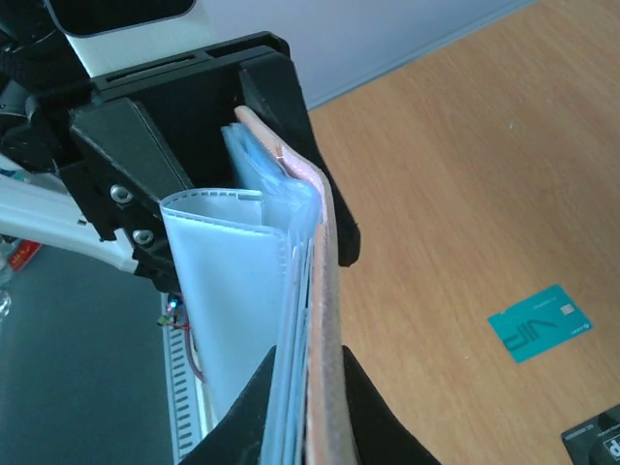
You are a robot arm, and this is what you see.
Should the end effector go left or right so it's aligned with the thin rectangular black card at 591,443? Right
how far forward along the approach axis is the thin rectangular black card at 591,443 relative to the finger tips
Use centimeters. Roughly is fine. 16 cm
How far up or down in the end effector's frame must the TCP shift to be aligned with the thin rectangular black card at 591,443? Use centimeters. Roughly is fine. 25 cm down
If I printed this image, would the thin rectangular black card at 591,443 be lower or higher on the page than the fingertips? Lower
